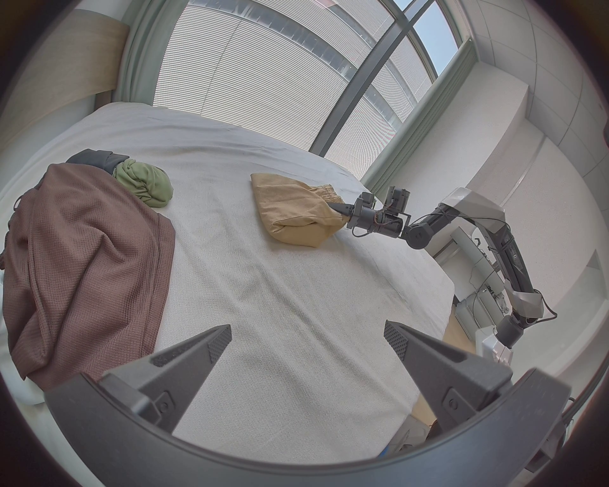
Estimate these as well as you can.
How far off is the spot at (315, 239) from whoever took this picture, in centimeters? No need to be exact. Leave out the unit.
36

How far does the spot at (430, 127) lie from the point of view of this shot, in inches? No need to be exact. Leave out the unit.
56

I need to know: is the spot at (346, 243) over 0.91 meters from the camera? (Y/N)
N

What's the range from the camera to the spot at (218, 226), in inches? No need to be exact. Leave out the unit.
11

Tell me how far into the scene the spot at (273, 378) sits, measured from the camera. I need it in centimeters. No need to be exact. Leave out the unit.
16

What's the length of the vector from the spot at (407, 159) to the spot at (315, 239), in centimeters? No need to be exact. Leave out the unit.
209

